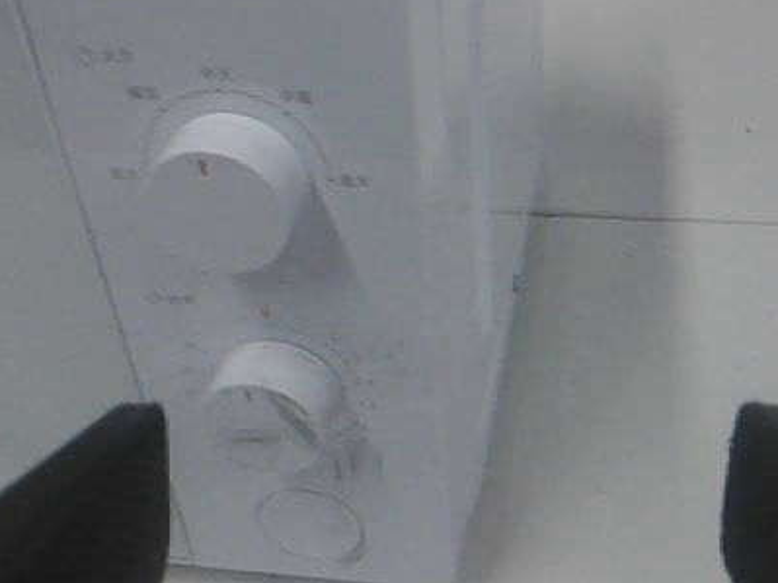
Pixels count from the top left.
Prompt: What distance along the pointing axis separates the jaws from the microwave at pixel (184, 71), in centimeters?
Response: 13.1 cm ahead.

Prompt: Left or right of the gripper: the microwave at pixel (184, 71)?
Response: Confirmed: left.

